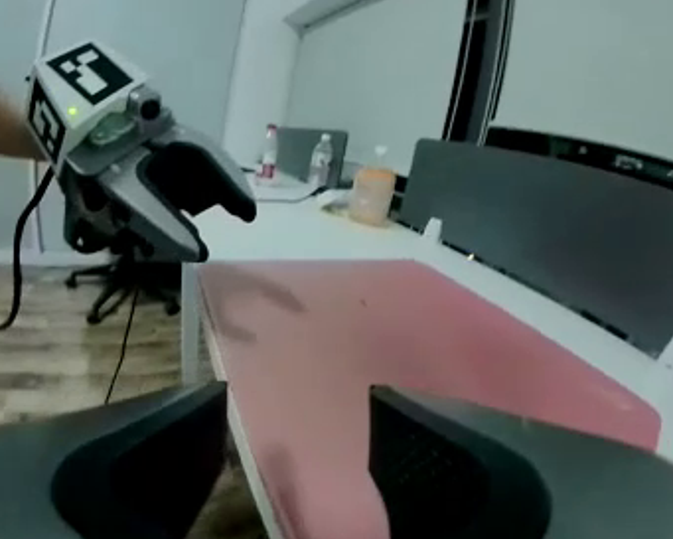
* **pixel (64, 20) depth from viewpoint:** 85 centimeters
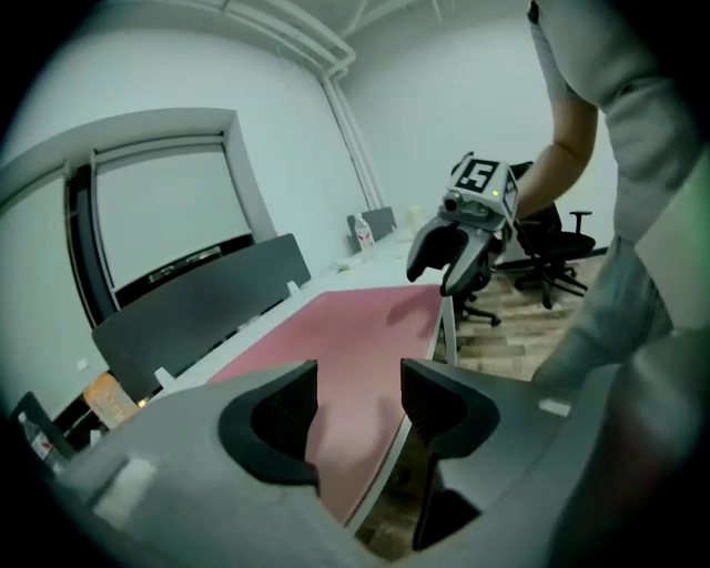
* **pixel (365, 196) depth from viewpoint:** 148 centimeters
